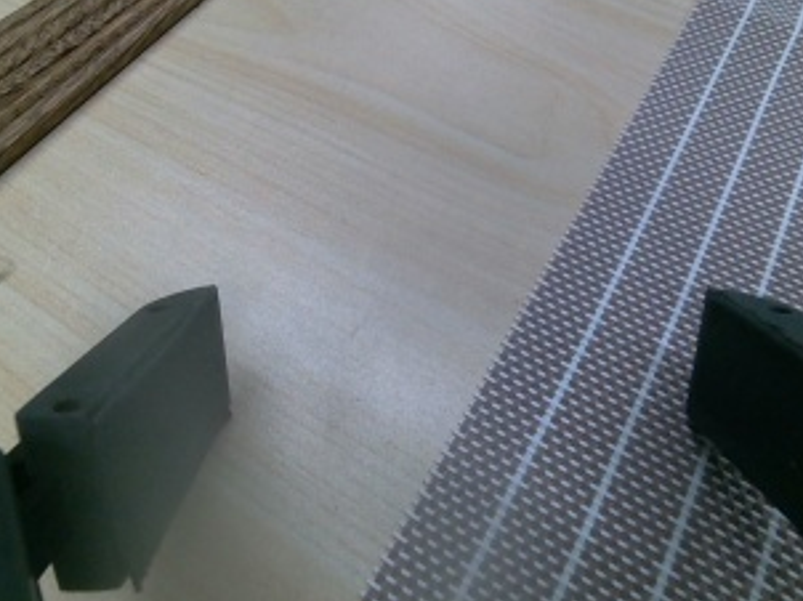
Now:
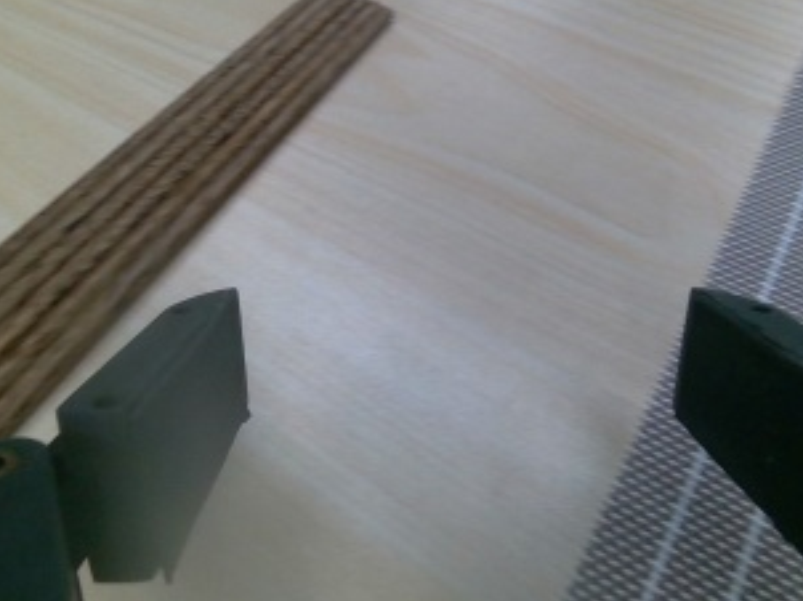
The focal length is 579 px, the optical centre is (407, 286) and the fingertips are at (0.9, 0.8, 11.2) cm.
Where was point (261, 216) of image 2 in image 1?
[103, 135]
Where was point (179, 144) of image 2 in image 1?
[13, 56]
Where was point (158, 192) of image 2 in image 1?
out of view
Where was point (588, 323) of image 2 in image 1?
[454, 245]
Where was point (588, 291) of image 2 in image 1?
[457, 212]
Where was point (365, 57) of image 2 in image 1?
out of view
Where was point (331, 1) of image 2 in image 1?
out of view
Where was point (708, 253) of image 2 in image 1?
[590, 174]
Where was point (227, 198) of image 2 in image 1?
[65, 115]
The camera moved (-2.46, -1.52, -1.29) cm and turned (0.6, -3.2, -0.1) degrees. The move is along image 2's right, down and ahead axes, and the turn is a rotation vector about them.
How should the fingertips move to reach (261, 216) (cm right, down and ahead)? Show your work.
Match in image 1: (103, 135)
Lens distortion: small
Corrected for the turn = (103, 135) rotated by (-0.6, 3.2, 0.1) degrees = (144, 145)
Shift in x = 144 - 261 = -117 px
Pixels from centre = 144 - 407 = -263 px
Depth = (focal length * move right - pixels from centre * move ahead) / shift = (579 * (-2.46) - (-263) * (-1.29)) / (-117) = (-1424.34 - 339.27) / (-117) = -1763.61 / (-117) = 15.1 cm
Right of the camera = (x - centre x) * depth / focal length = (261 - 407) * 15.1 / 579 = -3.8 cm
Down from the camera = (y - centre y) * depth / focal length = (216 - 286) * 15.1 / 579 = -1.8 cm
Offset = (right, down, depth) - fingertips = (-3.8, -1.8, 15.1) - (0.9, 0.8, 11.2) = (-4.7, -2.6, 3.9) cm
Between the fingers? no
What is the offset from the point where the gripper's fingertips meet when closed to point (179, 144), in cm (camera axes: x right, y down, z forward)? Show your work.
Match in image 1: (13, 56)
Lens distortion: small
Corrected for the turn = (13, 56) rotated by (-0.6, 3.2, 0.1) degrees = (60, 70)
Shift in x = 60 - 179 = -119 px
Pixels from centre = 60 - 407 = -347 px
Depth = (focal length * move right - pixels from centre * move ahead) / shift = (579 * (-2.46) - (-347) * (-1.29)) / (-119) = (-1424.34 - 447.63) / (-119) = -1871.97 / (-119) = 15.7 cm
Right of the camera = (x - centre x) * depth / focal length = (179 - 407) * 15.7 / 579 = -6.2 cm
Down from the camera = (y - centre y) * depth / focal length = (144 - 286) * 15.7 / 579 = -3.9 cm
Offset = (right, down, depth) - fingertips = (-6.2, -3.9, 15.7) - (0.9, 0.8, 11.2) = (-7.1, -4.7, 4.5) cm
Between the fingers? no
